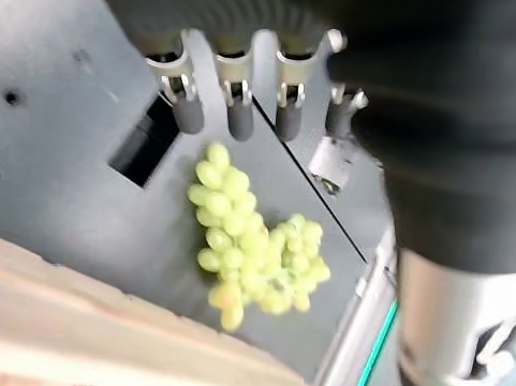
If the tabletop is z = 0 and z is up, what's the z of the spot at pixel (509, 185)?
Around 24.8 centimetres
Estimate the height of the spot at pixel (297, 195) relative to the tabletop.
Around 0.0 centimetres
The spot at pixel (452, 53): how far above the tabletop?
Around 23.9 centimetres
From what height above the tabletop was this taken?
Around 25.4 centimetres
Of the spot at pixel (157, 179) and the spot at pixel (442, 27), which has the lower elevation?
The spot at pixel (157, 179)
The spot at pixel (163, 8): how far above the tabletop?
Around 17.9 centimetres
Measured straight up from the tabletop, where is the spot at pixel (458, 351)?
Around 24.5 centimetres
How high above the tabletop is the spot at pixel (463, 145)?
Around 24.1 centimetres
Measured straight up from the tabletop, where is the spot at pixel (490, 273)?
Around 24.8 centimetres
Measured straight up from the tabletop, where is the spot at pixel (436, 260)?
Around 23.9 centimetres
